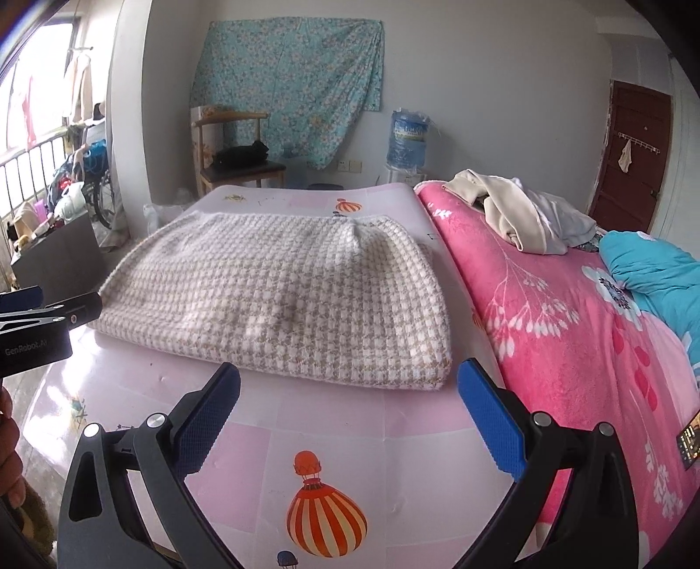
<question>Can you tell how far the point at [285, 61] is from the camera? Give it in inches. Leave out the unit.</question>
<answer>49.7</answer>
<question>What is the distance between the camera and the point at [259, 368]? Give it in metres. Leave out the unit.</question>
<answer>0.230</answer>
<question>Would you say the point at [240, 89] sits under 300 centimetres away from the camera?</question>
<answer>Yes</answer>
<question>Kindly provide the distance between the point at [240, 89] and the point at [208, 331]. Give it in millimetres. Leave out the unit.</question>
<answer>1879</answer>
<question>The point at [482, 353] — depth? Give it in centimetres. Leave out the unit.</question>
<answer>27.1</answer>
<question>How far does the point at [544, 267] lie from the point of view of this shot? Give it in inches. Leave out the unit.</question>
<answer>16.3</answer>
